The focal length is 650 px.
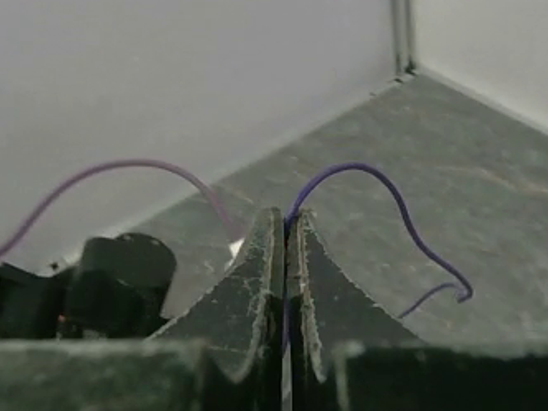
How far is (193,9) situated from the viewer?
84.1 cm

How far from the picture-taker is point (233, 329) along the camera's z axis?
0.277ft

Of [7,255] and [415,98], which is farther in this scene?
[415,98]

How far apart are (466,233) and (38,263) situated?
0.578m

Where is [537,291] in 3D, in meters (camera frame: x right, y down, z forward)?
(0.279, 0.090, 0.682)

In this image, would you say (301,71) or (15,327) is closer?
(15,327)

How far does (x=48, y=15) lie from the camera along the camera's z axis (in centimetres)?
74.6

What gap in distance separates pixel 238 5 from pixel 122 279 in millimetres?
526

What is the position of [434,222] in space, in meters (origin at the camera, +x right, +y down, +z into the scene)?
(0.196, 0.019, 0.784)

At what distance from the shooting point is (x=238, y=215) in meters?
0.855

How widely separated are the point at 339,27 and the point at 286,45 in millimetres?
100

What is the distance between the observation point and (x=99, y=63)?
811 mm

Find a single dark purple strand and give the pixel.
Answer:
[372,170]

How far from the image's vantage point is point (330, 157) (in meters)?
0.910

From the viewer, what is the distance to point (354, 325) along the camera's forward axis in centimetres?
8.5

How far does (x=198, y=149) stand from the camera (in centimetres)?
96.4

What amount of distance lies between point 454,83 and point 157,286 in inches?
27.11

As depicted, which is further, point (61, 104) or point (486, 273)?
point (61, 104)
